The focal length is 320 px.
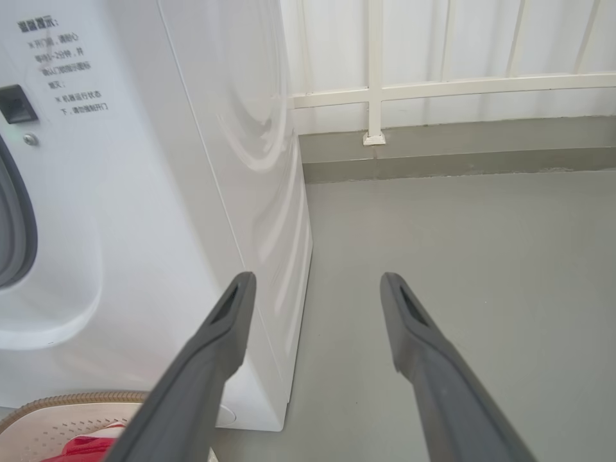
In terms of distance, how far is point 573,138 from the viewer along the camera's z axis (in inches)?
36.56

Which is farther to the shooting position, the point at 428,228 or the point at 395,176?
the point at 395,176

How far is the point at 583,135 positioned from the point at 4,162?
1.309 metres

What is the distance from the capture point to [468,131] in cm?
106.4

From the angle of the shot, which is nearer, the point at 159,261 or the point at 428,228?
the point at 159,261

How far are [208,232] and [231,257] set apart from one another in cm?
4.7

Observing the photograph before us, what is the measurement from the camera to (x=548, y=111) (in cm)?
106.6

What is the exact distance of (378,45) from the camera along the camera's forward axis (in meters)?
0.888

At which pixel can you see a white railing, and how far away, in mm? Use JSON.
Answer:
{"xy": [474, 83], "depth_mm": 926}

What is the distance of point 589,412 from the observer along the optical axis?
1.393 feet

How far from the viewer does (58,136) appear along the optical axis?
18.3 cm

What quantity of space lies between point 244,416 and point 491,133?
107.9cm

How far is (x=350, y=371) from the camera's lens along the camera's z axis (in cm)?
52.5

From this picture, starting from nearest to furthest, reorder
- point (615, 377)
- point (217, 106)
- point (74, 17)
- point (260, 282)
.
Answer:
point (74, 17) < point (217, 106) < point (260, 282) < point (615, 377)

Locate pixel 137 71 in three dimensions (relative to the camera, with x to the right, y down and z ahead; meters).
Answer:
(-0.091, -0.085, 0.164)

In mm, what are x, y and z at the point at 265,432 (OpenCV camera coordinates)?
(-63, 301, 465)

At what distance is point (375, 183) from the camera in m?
0.990

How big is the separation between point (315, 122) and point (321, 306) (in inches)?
28.65
